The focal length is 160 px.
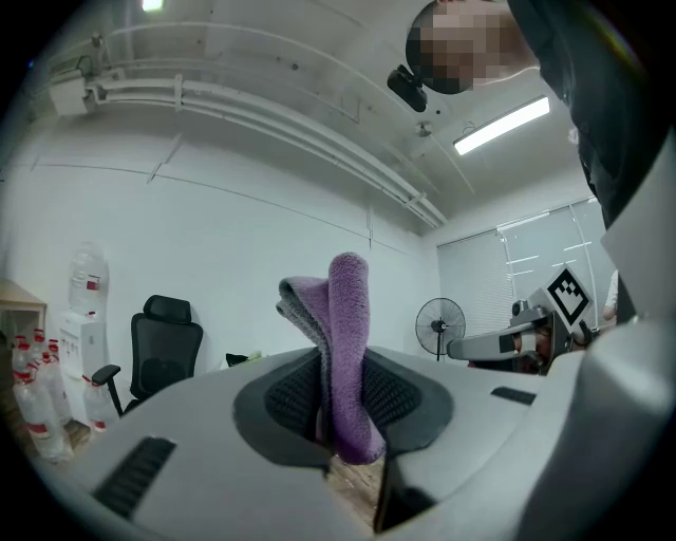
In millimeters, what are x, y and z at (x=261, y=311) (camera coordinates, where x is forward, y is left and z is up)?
(1230, 654, -346)

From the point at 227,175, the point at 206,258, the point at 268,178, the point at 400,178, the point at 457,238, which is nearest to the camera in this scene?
the point at 206,258

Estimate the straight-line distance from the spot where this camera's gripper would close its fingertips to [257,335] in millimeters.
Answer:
1350

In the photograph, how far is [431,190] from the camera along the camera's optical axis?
100.28 inches

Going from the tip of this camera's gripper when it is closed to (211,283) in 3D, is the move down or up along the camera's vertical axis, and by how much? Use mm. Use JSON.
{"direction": "down", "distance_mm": 54}

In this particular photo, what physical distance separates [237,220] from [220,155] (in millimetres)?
791

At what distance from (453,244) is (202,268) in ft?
10.951

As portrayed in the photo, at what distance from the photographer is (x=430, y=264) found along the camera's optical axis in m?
2.651

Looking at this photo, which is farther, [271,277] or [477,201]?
[477,201]

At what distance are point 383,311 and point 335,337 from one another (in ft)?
6.788

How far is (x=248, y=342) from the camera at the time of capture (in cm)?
111.7

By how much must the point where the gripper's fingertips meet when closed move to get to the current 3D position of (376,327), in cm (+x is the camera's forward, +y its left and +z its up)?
(178.1, -45.3, -65.9)

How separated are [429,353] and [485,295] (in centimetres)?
125.8

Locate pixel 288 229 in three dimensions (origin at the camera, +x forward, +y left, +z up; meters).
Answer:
(1.499, 0.499, 0.397)

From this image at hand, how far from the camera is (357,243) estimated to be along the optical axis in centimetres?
196.1

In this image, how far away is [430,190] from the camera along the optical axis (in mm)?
2547

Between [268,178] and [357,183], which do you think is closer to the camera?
[268,178]

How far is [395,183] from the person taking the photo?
1861mm

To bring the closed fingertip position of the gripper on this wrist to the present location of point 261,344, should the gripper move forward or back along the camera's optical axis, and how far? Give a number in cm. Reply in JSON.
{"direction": "forward", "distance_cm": 105.8}

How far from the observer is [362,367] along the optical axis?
85mm

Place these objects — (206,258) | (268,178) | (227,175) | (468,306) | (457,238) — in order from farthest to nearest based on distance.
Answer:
(457,238) > (468,306) > (268,178) > (227,175) > (206,258)

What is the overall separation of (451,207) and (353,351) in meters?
3.316

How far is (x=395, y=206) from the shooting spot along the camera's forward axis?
2.647m

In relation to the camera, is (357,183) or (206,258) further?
(357,183)

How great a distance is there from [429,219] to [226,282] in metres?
2.914

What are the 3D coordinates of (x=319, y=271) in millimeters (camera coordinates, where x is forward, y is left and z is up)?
(1608, 205, -11)

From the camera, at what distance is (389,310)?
6.781ft
